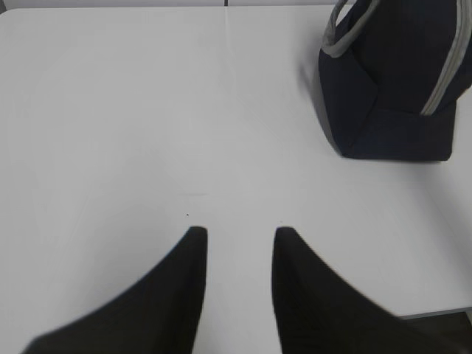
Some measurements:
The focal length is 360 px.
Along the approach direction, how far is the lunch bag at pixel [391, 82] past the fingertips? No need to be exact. 30 centimetres
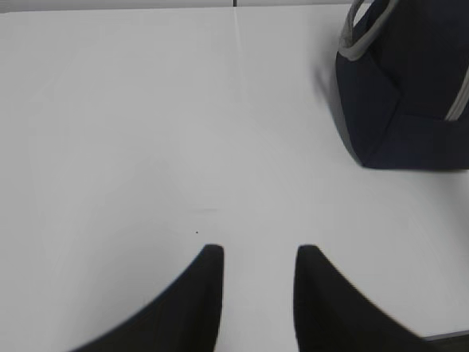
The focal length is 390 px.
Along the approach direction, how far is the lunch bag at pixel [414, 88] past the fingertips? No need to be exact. 31 centimetres
